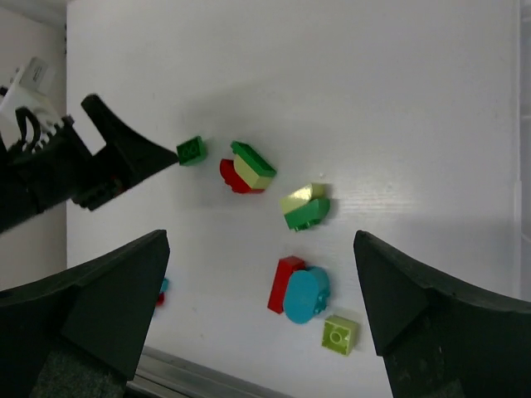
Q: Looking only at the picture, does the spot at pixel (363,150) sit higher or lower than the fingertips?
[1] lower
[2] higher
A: 2
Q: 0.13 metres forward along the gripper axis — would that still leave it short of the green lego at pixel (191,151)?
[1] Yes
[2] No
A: 1
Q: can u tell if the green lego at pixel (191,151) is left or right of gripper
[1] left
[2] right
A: 1
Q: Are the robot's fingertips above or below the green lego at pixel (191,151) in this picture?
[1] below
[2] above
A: 1
